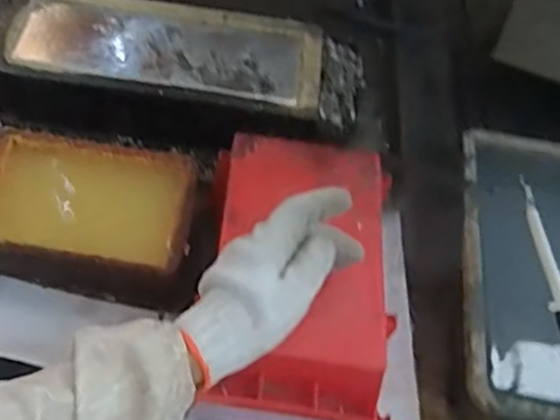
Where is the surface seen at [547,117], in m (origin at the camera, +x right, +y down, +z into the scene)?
(0.316, -0.113, 0.843)

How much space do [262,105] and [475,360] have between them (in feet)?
1.007

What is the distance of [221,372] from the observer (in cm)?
44.6

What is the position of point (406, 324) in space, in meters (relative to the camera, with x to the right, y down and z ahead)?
(0.116, 0.106, 0.648)

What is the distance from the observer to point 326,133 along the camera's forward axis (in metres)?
0.673

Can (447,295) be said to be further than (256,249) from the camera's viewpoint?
Yes

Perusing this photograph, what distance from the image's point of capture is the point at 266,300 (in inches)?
17.48

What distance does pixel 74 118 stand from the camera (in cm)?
70.8

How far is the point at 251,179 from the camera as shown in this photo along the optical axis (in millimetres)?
588

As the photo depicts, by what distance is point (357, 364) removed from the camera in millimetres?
506

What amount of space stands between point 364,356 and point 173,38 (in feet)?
1.314

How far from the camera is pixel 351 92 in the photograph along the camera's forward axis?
27.93 inches

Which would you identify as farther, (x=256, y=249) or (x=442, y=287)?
(x=442, y=287)

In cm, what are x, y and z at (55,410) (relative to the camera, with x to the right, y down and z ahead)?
(-12.9, 11.5, 37.0)

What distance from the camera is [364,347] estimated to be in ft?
1.679

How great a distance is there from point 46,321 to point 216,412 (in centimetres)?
17.3

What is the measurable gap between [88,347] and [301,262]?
160 mm

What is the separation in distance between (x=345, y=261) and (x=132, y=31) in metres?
0.379

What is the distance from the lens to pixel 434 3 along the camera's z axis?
895 mm

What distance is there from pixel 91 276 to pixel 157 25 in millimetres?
302
